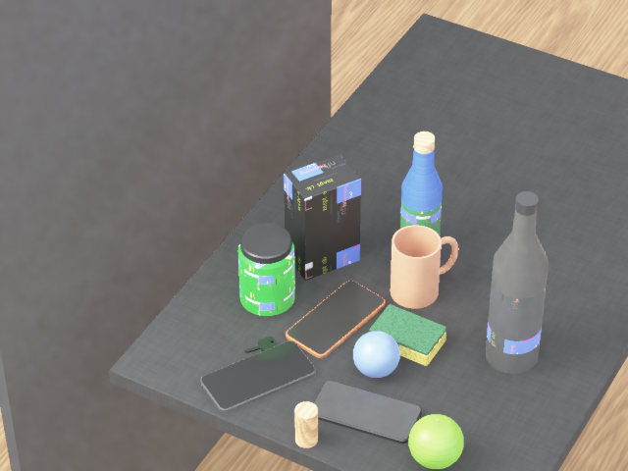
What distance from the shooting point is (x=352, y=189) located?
275.0 centimetres

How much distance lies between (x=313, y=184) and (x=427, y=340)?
0.924 feet

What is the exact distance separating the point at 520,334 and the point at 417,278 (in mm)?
192

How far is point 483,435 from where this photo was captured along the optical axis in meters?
2.597

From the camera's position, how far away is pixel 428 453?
2.511 m

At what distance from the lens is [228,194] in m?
3.320

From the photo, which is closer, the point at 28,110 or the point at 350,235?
the point at 28,110

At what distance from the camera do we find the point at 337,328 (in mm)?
2739

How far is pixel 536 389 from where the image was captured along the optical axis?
2.661 metres

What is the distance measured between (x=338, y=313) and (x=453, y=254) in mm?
195

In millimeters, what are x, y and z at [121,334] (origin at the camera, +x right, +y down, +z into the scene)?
(-322, 165, 3129)

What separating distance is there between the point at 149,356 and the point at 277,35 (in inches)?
31.19

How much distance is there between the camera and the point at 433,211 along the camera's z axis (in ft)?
9.093

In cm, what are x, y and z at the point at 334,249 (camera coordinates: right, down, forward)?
(3.0, 2.1, 281.1)

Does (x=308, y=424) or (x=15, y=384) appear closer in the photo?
(x=308, y=424)

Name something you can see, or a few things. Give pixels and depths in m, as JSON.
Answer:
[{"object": "cylinder", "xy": [306, 424], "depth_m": 2.547}, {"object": "phone", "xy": [257, 376], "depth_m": 2.669}]

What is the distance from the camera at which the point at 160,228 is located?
10.253ft

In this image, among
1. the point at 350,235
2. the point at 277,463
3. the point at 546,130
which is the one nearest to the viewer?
the point at 350,235
